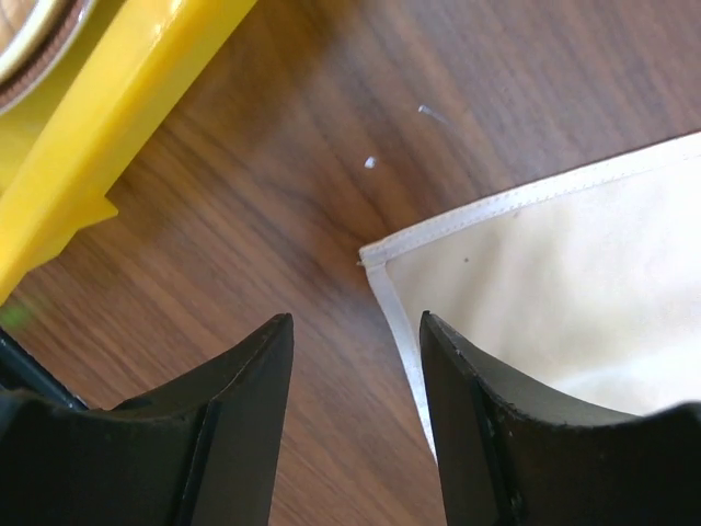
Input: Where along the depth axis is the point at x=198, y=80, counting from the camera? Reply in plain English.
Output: Seen from the camera, the point at x=198, y=80 lies at a depth of 15.4 centimeters.
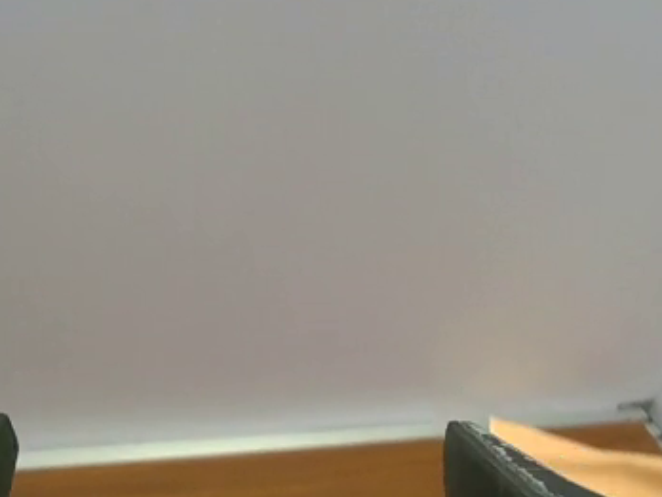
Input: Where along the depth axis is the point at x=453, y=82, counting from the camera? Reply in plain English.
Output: Seen from the camera, the point at x=453, y=82 lies at a depth of 62.0 centimeters.
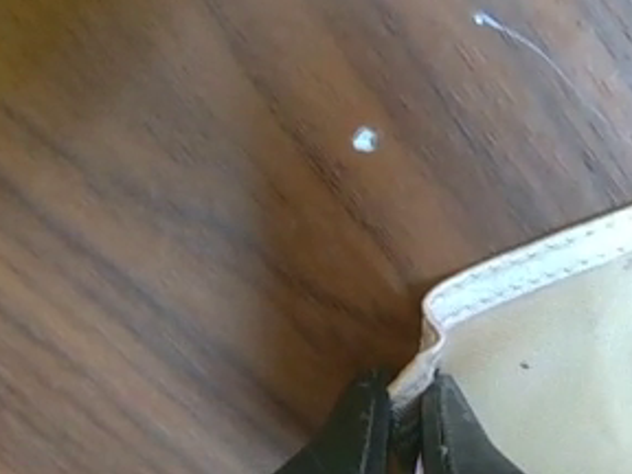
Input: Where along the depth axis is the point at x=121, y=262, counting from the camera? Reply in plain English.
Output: Seen from the camera, the point at x=121, y=262 lies at a depth of 14.8 centimeters.
